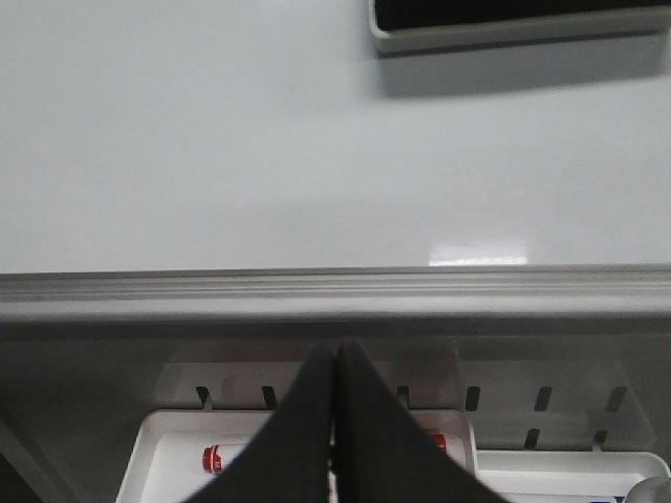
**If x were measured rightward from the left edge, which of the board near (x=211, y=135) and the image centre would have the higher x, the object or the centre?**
the centre

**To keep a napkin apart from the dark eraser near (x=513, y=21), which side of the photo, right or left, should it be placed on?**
left

